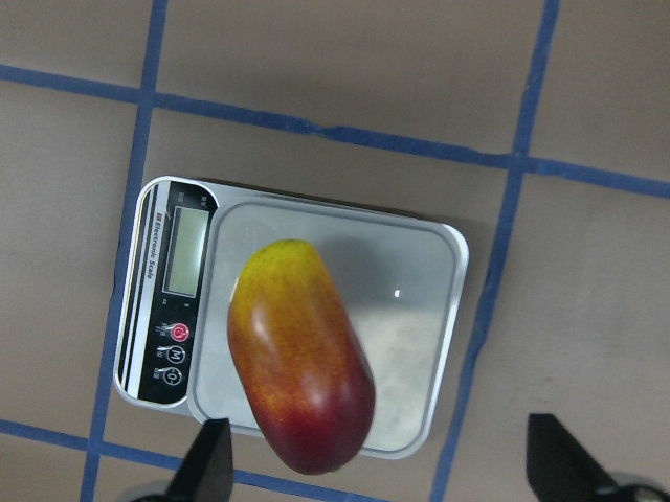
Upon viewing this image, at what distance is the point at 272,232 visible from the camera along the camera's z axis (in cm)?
28.1

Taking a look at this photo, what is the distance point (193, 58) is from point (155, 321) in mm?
170

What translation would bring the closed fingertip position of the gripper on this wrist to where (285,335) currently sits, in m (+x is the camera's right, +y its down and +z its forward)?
(-0.037, -0.019, 0.066)

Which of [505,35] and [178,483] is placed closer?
[178,483]

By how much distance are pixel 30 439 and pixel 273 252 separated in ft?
0.807

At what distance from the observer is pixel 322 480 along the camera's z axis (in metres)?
0.331

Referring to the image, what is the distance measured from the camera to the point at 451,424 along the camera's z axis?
32.4 centimetres

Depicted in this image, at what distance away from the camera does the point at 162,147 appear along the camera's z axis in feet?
1.041

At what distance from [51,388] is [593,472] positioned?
0.344 metres

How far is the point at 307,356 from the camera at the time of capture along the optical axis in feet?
0.738

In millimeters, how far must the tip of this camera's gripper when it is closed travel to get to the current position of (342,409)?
69

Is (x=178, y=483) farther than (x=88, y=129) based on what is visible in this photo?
No

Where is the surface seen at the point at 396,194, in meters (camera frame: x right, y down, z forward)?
(0.038, -0.038, 0.312)

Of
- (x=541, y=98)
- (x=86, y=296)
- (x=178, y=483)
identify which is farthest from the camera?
(x=86, y=296)

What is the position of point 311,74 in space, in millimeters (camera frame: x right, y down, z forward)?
(-17, -113, 308)

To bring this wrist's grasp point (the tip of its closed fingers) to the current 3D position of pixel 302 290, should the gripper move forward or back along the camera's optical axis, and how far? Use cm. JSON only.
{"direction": "forward", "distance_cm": 7.3}

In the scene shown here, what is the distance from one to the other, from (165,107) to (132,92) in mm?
24

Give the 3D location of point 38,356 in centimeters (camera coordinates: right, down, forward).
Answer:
(-20.7, 7.1, 33.5)

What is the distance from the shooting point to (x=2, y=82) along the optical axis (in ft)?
1.045

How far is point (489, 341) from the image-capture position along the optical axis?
31.8 centimetres

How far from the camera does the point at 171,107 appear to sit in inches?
12.39

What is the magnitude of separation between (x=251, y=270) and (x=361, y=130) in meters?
0.125

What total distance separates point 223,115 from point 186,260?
9.7 centimetres

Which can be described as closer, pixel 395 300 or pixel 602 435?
pixel 395 300

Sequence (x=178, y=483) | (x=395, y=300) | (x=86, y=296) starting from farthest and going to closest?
(x=86, y=296) → (x=395, y=300) → (x=178, y=483)

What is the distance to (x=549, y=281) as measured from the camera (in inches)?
12.29

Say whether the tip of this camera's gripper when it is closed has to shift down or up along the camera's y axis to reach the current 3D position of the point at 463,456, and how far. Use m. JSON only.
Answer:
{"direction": "down", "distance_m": 0.079}
